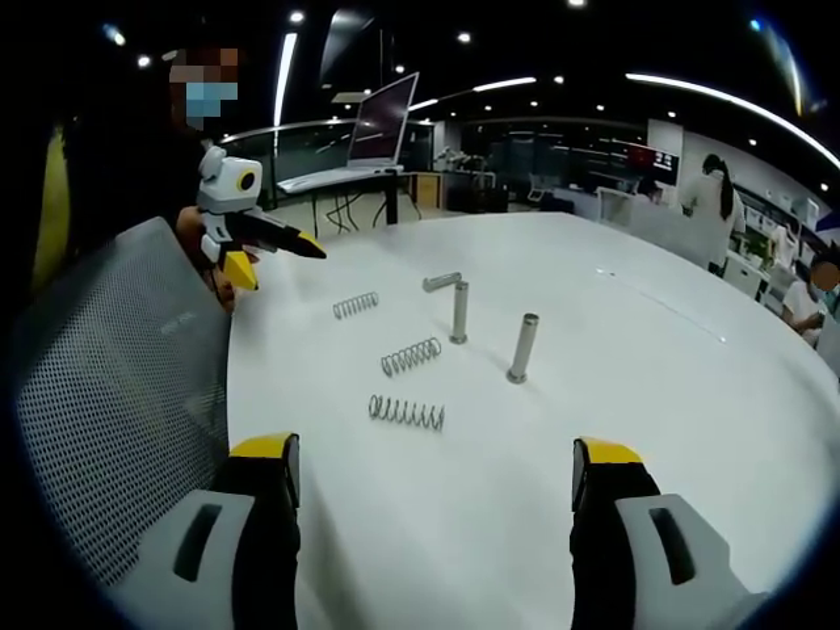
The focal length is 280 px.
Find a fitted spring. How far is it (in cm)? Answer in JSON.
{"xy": [410, 357], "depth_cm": 24.1}
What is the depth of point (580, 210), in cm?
369.7
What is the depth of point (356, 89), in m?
3.796
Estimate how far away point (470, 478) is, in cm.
14.5
